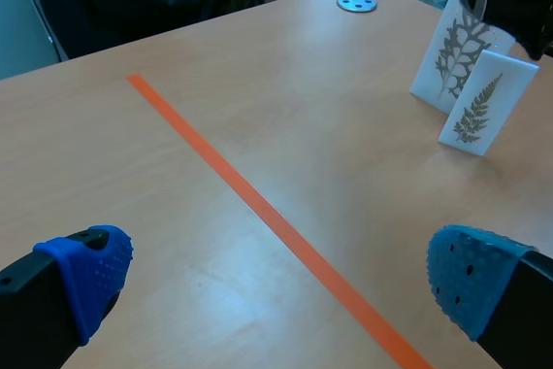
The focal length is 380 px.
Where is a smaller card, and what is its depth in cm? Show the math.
Pixel: (500, 79)
Edges: (464, 149), (511, 57)
Size in the image = sqrt((511 - 464)**2 + (149 - 57)**2) = 103 px
Actual size ~ 11.2 cm
Distance from the camera = focal length * actual size / size in the image = 380 * 11.2 / 103 = 41.3 cm
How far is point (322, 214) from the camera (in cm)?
39.0
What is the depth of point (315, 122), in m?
0.49
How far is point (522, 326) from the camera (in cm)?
8.3
